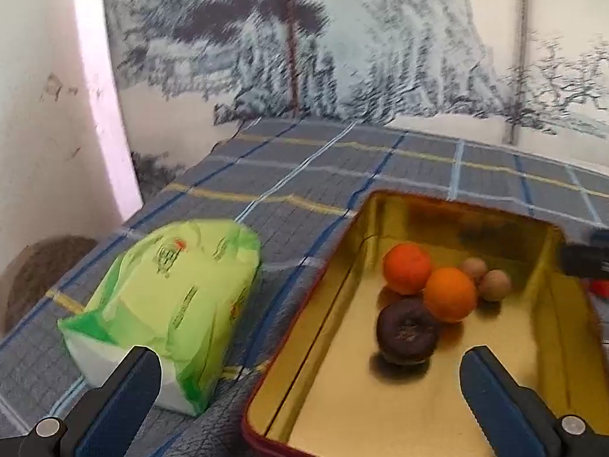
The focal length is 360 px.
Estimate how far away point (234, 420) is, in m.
0.17
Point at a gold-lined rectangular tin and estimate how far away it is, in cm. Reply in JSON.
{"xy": [307, 361], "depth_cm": 21.8}
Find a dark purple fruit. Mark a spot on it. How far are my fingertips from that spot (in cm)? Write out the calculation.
Where the fingertips would meet: pixel (310, 340), depth ~ 13.1 cm
Dark purple fruit: pixel (409, 329), depth ~ 20.5 cm
Forward = object depth - fingertip depth = 20.5 - 13.1 = 7.4 cm
Right of the fingertips ~ 5.9 cm
Down from the fingertips ~ 1.5 cm
Distance = sqrt(forward**2 + right**2 + down**2) = sqrt(7.4**2 + 5.9**2 + 1.5**2) = 9.6 cm
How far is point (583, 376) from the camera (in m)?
0.16
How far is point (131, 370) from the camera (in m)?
0.09
